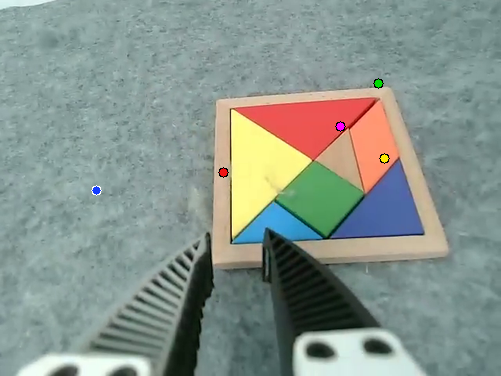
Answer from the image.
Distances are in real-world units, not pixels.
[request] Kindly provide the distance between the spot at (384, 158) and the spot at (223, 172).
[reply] 9.7cm
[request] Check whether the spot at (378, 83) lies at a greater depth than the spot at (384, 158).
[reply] yep
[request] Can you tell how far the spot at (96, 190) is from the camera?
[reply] 22.3cm
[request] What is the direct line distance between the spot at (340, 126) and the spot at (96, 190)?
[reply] 16.0cm
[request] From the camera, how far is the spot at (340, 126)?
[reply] 22.7cm
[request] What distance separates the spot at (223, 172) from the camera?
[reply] 21.3cm
